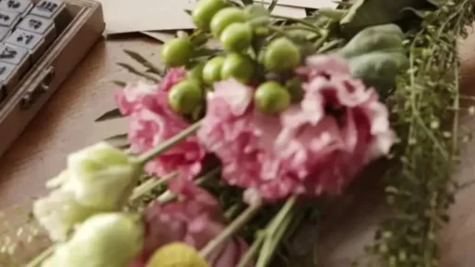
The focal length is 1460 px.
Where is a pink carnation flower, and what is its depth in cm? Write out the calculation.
Location: (299, 134)
Edges: (208, 147), (388, 120)
Size in the image = sqrt((388 - 208)**2 + (147 - 120)**2) = 182 px
Physical size ~ 6.6 cm
Depth = focal length * physical size / size in the image = 1460 * 6.6 / 182 = 52.9 cm
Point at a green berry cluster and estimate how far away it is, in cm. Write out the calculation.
Location: (233, 57)
Edges: (161, 51), (300, 62)
Size in the image = sqrt((300 - 161)**2 + (62 - 51)**2) = 139 px
Physical size ~ 5.2 cm
Depth = focal length * physical size / size in the image = 1460 * 5.2 / 139 = 54.6 cm
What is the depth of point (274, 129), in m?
0.526
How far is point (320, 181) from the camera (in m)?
0.523
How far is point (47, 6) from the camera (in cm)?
64.3
